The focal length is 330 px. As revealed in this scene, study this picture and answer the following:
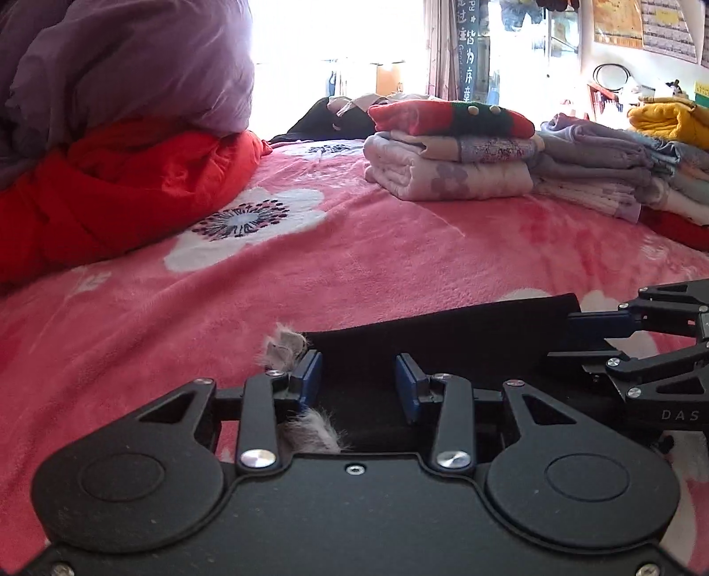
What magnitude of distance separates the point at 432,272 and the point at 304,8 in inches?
130.13

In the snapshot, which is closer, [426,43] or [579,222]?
[579,222]

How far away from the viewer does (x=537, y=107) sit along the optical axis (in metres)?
1.424

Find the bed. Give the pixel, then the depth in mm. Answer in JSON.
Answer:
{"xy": [399, 266], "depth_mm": 258}

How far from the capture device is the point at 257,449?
0.063 meters

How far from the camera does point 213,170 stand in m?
0.370

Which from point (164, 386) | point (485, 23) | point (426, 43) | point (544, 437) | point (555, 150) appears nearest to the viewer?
point (544, 437)

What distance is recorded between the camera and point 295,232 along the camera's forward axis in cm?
29.0

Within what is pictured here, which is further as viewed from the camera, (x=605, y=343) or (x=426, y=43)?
(x=426, y=43)

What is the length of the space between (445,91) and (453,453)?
2291 millimetres

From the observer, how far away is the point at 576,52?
1189 mm

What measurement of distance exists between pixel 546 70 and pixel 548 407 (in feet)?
6.279

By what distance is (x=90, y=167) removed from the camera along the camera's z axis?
0.265 meters

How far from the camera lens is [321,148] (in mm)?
699

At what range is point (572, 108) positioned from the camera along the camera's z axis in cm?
127.6

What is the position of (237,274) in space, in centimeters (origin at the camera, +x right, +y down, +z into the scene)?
(-9.0, -0.9, 24.0)

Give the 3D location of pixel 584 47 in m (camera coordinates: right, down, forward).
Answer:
(1.296, -1.353, 1.148)

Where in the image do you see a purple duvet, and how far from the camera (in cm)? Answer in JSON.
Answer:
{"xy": [133, 67], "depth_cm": 23.8}

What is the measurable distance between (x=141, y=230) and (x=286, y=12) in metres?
3.168

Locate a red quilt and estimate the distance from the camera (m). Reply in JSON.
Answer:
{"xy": [111, 191], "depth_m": 0.256}
